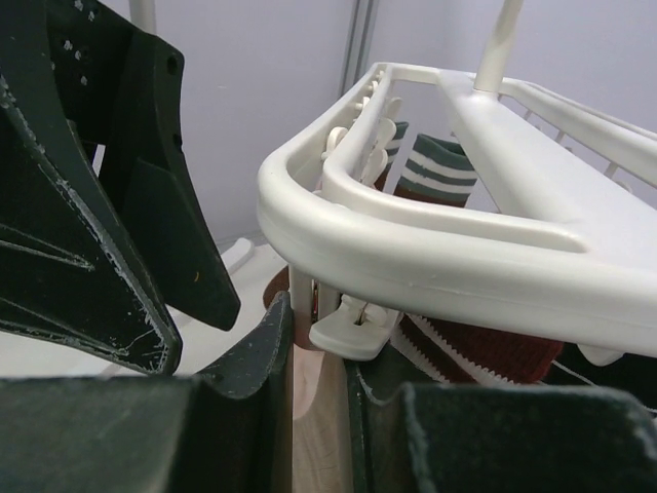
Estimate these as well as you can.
Which is at a greater distance from the camera, the point at (132,280) or the point at (621,153)?
Answer:
the point at (621,153)
I'd like to know which is nearer the camera: the clip at (348,330) or the point at (201,134).
Answer:
the clip at (348,330)
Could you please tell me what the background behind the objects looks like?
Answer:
The background is a plain, pale grey-lilac wall or panel with a vertical strip running up it.
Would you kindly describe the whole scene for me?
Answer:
A white plastic frame with small clips along it fills much of the view, with striped green and dark red fabric items visible behind and below it. Dark, worn gripper parts come in from the left and along the bottom edge. The background is pale and plain.
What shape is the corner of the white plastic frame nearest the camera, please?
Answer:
Smoothly rounded
